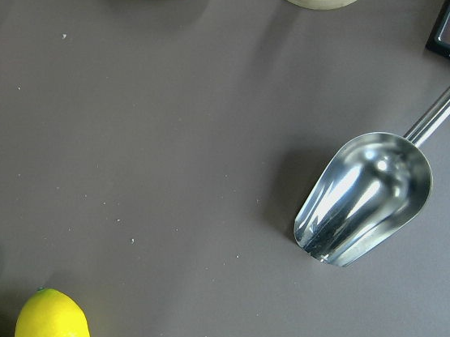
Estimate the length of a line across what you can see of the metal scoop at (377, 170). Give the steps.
Physical size ≈ 9.6 cm
Edges: (354, 138), (411, 219)
Size in the image = √((411 - 354)² + (219 - 138)²) = 99 px
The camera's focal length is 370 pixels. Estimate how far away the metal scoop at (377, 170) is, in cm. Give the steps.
Distance = focal length × physical size / size in the image = 370 × 9.6 / 99 = 35.9 cm
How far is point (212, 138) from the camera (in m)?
0.423
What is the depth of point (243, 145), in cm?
42.1
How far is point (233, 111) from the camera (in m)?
0.429
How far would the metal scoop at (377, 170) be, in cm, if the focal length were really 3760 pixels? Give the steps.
Distance = focal length × physical size / size in the image = 3760 × 9.6 / 99 = 364.6 cm
